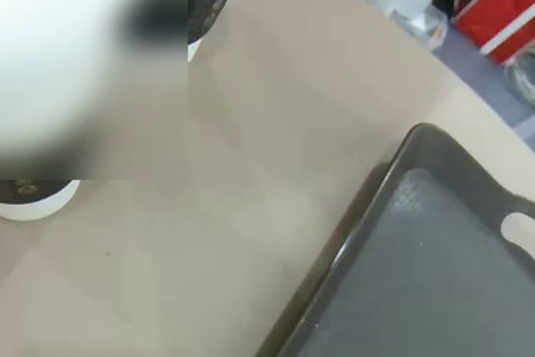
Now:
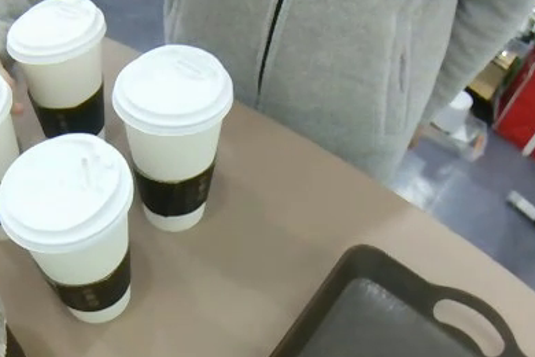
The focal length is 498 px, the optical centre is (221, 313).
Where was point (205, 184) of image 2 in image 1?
[221, 1]
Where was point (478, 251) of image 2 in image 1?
[534, 155]
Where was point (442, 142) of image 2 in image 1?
[400, 26]
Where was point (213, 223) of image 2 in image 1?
[211, 67]
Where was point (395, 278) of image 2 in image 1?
[462, 175]
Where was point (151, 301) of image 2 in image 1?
[117, 183]
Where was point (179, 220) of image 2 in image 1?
[165, 56]
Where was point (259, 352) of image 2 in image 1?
[288, 269]
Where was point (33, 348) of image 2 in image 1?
out of view
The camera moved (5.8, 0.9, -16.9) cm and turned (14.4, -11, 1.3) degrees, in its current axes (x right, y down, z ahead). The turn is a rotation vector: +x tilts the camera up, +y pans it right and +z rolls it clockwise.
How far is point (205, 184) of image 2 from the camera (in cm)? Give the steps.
Match in image 1: (221, 1)
Lens distortion: too large to triangulate
Estimated depth ≈ 42.4 cm
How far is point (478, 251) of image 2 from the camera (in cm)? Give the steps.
Match in image 1: (534, 155)
Lens distortion: too large to triangulate
Estimated depth ≈ 49.7 cm
